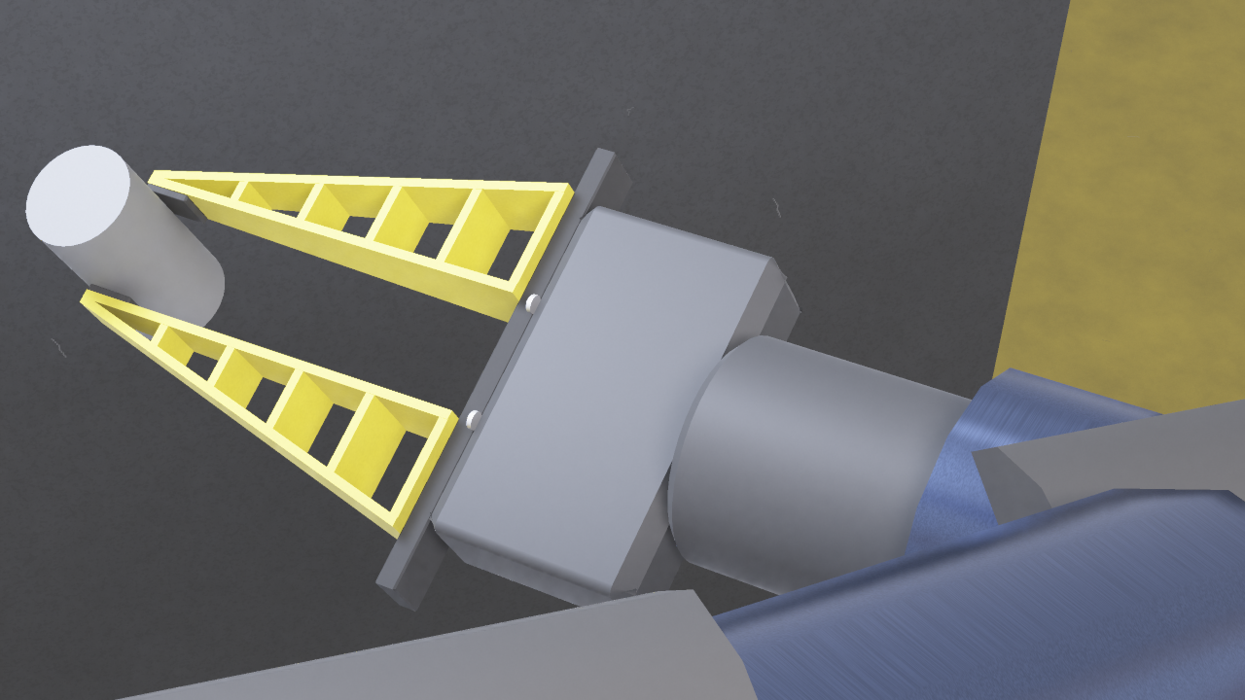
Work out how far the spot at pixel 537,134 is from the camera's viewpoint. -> around 1.110 m
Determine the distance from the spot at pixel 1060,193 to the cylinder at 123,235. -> around 1.848 m
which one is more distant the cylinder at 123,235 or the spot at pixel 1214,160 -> the spot at pixel 1214,160
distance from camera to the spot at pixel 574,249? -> around 0.646 m
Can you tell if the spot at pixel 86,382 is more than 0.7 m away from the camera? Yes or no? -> yes
